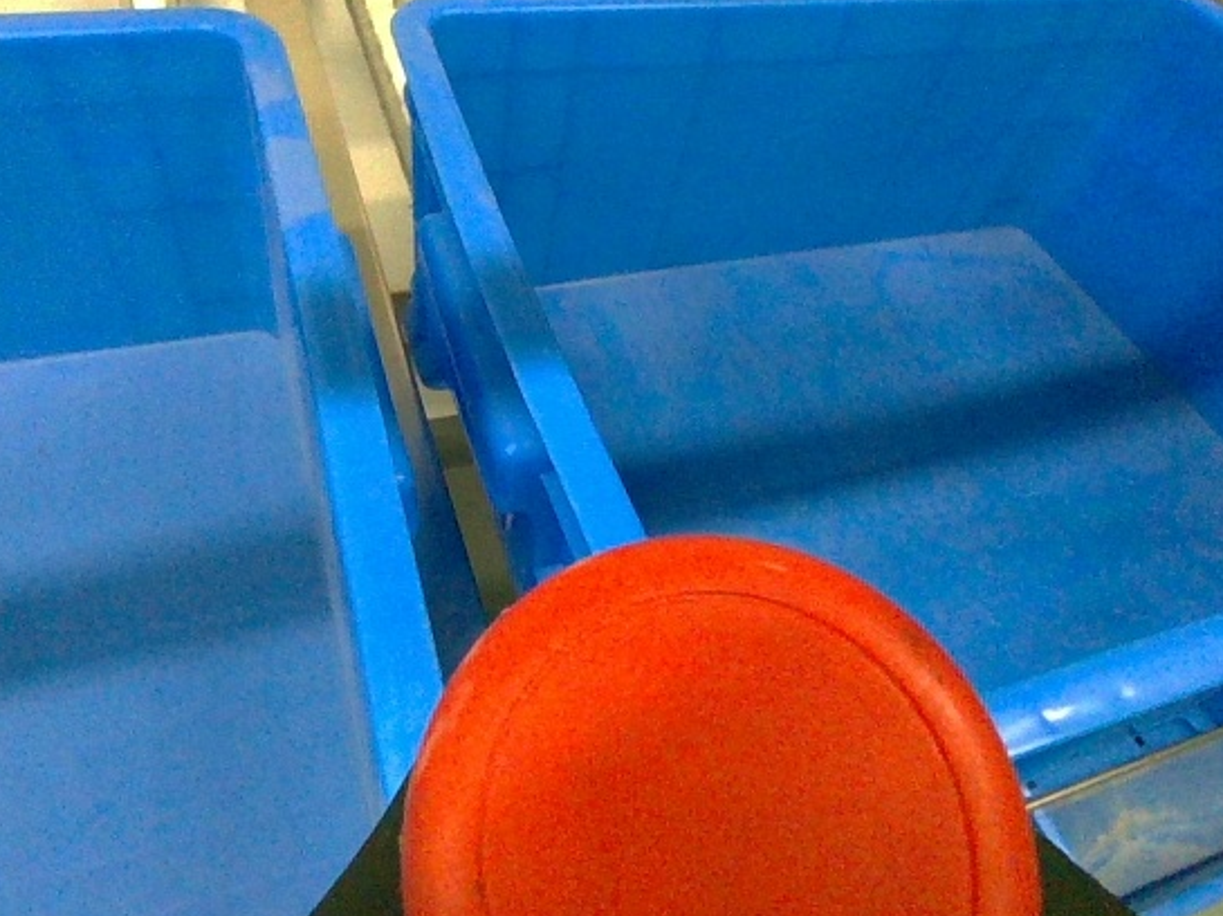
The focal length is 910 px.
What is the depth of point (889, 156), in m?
0.50
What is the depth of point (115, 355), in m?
0.42
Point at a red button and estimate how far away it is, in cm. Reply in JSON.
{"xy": [716, 762], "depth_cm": 6.4}
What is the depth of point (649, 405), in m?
0.46
